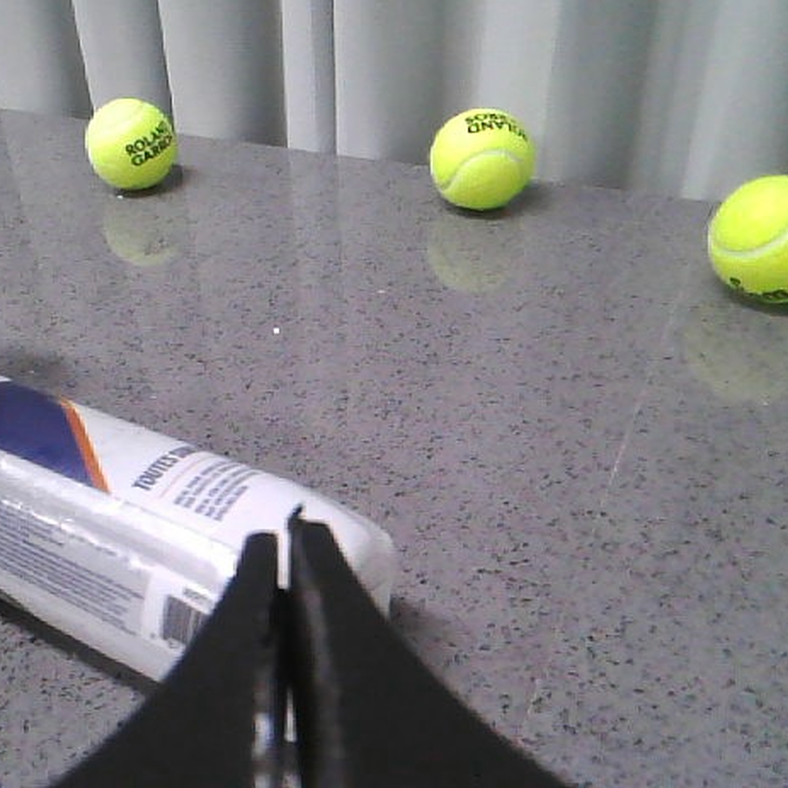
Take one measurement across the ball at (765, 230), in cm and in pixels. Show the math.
Actual size ≈ 6.6 cm
Edges: (765, 176), (765, 302)
Apparent size = 302 - 176 = 126 px
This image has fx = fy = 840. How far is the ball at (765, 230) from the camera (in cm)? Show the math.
Depth = focal length × actual size / apparent size = 840 × 6.6 / 126 = 44.0 cm
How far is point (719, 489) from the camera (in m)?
0.35
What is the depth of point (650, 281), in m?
0.49
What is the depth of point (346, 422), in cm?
40.0
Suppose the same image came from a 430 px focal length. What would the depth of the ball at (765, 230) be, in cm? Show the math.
Depth = focal length × actual size / apparent size = 430 × 6.6 / 126 = 22.5 cm
